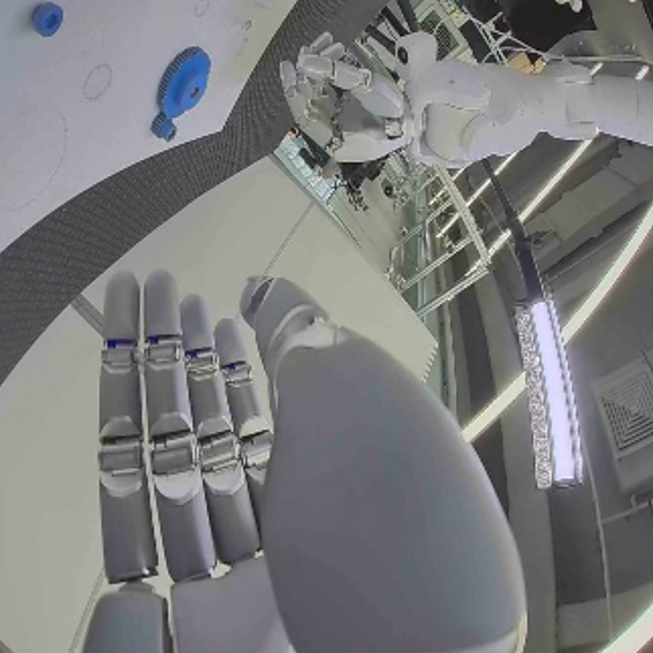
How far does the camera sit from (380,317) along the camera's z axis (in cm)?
143.4

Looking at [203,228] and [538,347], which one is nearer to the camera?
[538,347]

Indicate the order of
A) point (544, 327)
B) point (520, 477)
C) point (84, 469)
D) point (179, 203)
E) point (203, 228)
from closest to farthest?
point (179, 203), point (544, 327), point (84, 469), point (203, 228), point (520, 477)

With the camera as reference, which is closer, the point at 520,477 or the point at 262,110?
the point at 262,110

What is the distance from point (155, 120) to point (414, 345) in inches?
57.58

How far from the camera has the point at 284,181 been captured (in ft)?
4.33

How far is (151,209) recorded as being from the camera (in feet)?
1.06

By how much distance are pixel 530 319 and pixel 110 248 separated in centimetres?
84.2

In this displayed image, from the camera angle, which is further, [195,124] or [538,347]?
[538,347]

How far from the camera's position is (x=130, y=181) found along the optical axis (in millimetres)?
237

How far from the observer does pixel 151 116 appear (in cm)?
19.3

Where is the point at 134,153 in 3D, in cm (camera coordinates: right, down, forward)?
(-17.7, -14.1, 21.0)

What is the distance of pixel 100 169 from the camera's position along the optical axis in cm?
17.6

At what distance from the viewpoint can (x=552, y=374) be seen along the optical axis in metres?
0.52

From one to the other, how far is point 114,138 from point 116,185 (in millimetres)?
60

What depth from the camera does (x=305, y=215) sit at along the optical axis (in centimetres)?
133.7

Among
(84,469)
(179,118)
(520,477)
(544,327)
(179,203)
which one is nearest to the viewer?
(179,118)

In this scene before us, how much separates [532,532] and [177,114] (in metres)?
2.92

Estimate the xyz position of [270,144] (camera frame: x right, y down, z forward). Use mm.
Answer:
(-130, -360, 625)

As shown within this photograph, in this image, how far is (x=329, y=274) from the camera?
1.37m

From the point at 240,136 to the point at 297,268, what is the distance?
89.8 cm

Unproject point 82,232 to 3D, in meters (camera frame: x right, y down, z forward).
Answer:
(-0.236, -0.086, 0.203)

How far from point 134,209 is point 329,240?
1.14 m
